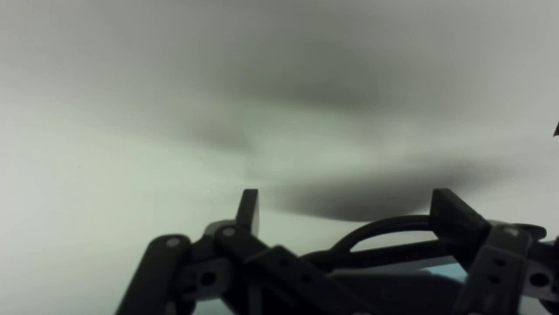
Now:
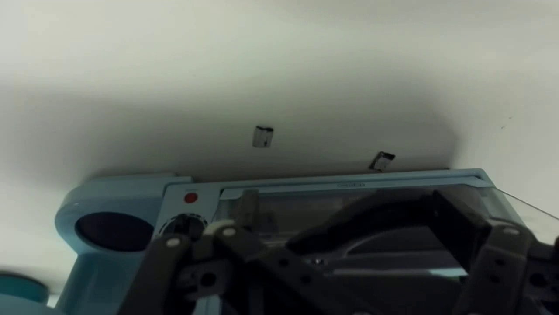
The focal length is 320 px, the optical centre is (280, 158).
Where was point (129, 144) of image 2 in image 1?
out of view
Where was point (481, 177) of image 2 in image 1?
out of view
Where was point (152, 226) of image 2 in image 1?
out of view
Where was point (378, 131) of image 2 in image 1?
out of view
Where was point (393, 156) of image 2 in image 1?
out of view
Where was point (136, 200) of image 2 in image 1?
out of view
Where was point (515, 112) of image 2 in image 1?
out of view
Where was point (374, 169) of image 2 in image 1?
out of view
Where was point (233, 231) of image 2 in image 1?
on the gripper
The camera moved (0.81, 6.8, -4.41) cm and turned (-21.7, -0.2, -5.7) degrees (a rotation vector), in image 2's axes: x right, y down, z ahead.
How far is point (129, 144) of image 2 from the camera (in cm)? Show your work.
Same point in image 1: out of view, so can't triangulate
Depth ≈ 32.3 cm
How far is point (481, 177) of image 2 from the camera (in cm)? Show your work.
Same point in image 1: out of view, so can't triangulate
Depth ≈ 31.7 cm
